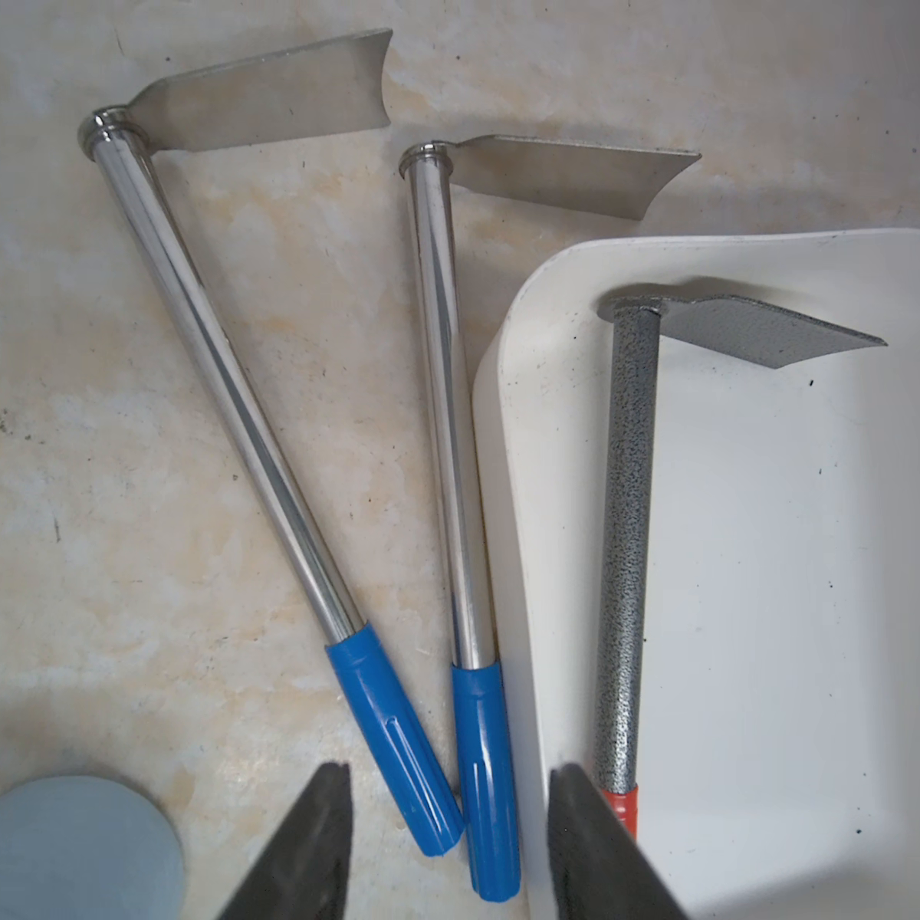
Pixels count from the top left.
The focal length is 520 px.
How long is the blade located at <307, 90> in reality? Reply in plain English.
=> About 110 mm, I think.
Edge to edge, how wide is the blade located at <307, 90>? Reply in plain English.
=> About 39 mm.
Not the pixel distance, the real one: how far is the speckled rough-coated shaft located at <635, 317> from the blade located at <307, 90>? Reply in plain English.
=> That's roughly 180 mm.
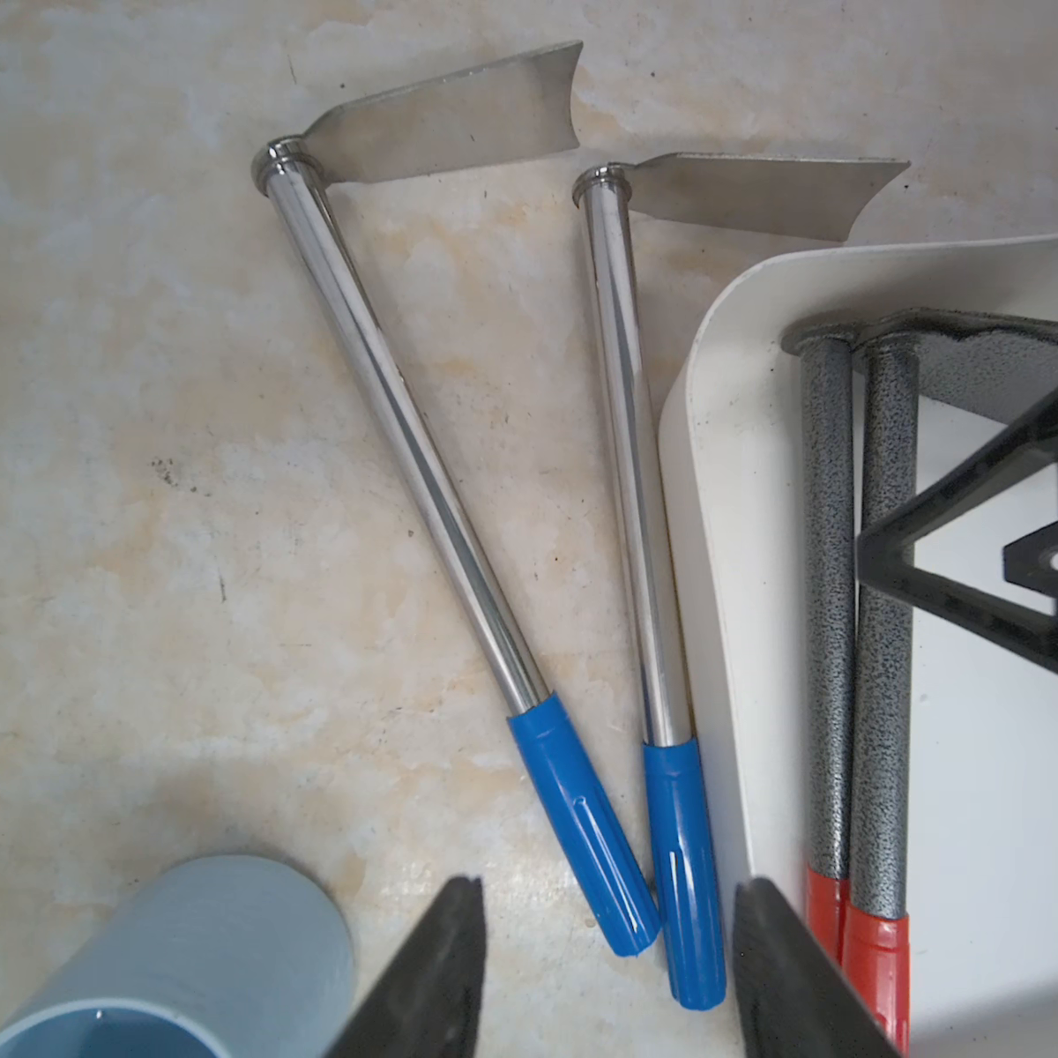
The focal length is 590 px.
Not the pixel distance, the real one: how far is the speckled rough-coated shaft located at <828, 372> from the blade located at <487, 115>? Reply in plain English.
=> That's roughly 178 mm.
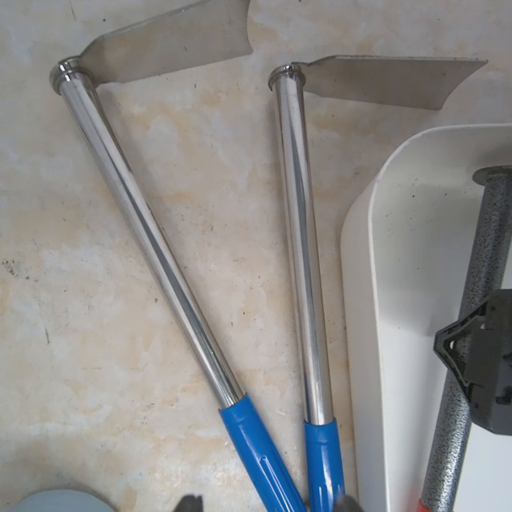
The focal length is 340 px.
Not the pixel distance, the real one: how far is the speckled rough-coated shaft located at <497, 212> from the blade located at <196, 35>? Reply in plain English.
=> That's roughly 220 mm.
